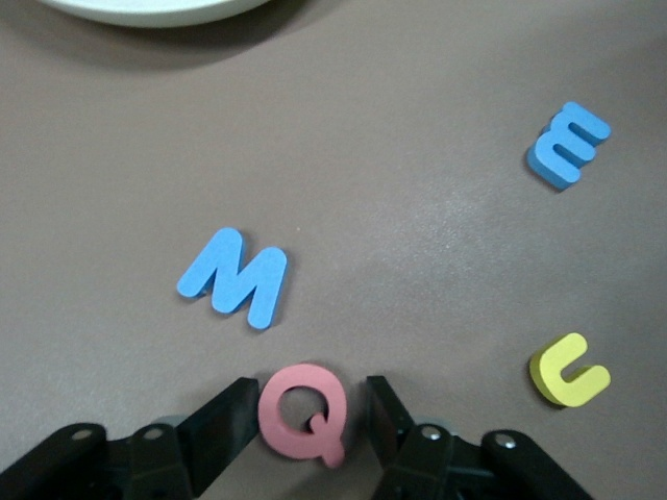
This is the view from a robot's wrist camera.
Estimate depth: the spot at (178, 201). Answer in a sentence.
Its depth is about 169 mm.
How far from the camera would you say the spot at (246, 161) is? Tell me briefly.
Maybe 175 mm.
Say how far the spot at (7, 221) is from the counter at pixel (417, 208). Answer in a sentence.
They're about 169 mm apart.
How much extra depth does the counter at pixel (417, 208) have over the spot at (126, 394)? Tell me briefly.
About 25 mm further away.
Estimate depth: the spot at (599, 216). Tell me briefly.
About 177 mm.
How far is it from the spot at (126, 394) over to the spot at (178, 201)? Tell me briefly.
~78 mm
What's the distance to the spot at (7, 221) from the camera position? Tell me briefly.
163 mm, roughly.
